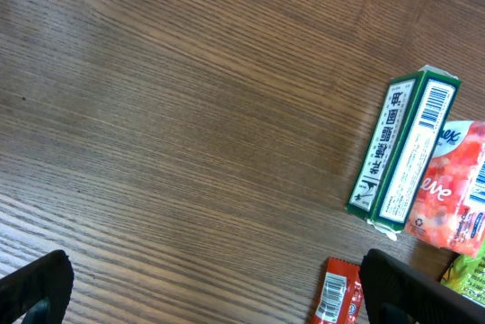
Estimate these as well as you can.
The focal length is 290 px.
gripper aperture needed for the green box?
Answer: Approx. 36 mm.
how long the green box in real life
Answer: Approx. 96 mm.
